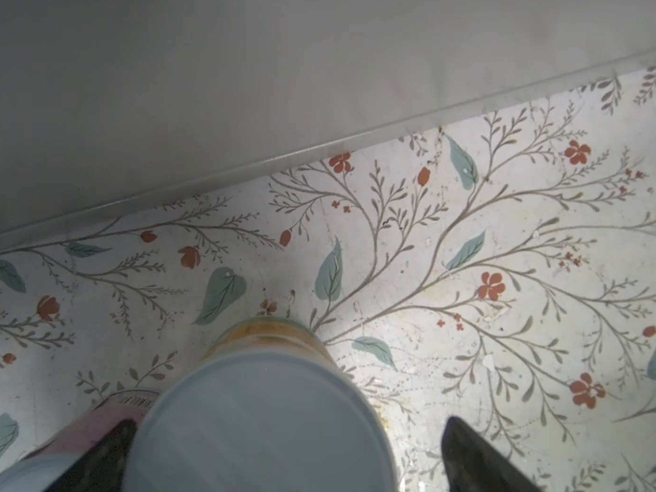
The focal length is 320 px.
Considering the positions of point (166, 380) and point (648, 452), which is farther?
point (648, 452)

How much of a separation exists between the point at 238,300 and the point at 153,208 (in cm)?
6.5

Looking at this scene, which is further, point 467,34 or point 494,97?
point 494,97

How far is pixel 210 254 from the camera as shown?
0.165 metres

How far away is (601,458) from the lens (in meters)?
0.192

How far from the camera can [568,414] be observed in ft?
0.628

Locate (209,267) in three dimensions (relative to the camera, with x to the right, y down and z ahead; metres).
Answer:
(-0.065, 0.011, 0.165)

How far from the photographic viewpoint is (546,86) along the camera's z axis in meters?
0.188

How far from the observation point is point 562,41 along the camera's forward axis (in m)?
0.140

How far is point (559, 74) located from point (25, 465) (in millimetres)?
276

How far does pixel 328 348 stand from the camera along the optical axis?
17.2 centimetres

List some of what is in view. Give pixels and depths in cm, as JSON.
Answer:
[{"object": "orange can", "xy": [267, 467], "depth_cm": 8.1}]

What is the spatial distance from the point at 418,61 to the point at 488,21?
21 mm

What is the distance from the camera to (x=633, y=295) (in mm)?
204

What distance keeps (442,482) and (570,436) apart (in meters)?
0.076

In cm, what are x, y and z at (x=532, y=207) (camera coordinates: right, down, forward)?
(11.4, -2.0, 19.8)

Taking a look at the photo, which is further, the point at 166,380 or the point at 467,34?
the point at 166,380

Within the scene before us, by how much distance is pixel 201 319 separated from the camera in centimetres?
16.2
